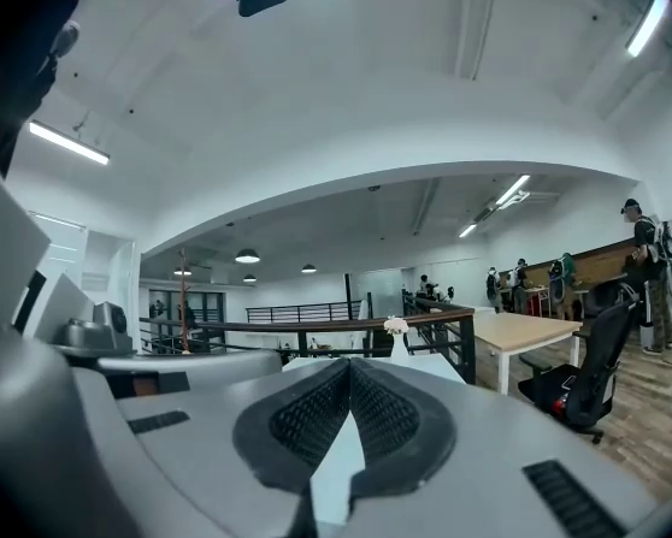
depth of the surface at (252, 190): 1.716 m
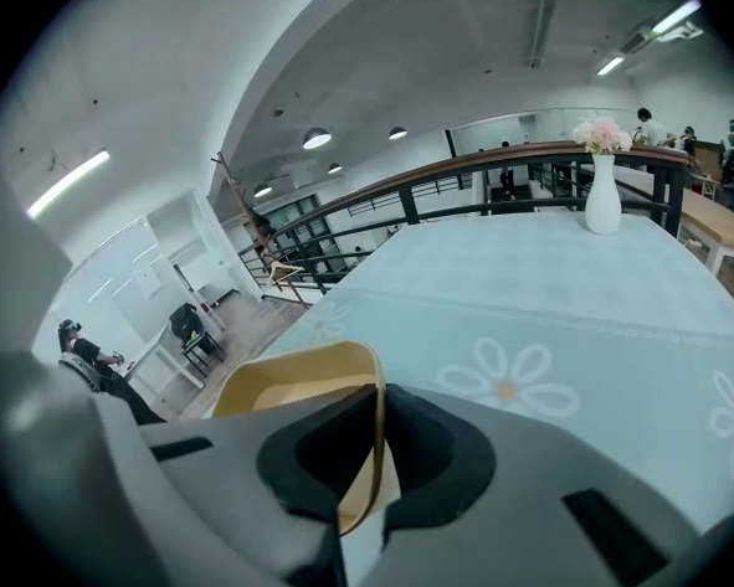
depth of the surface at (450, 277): 0.385 m
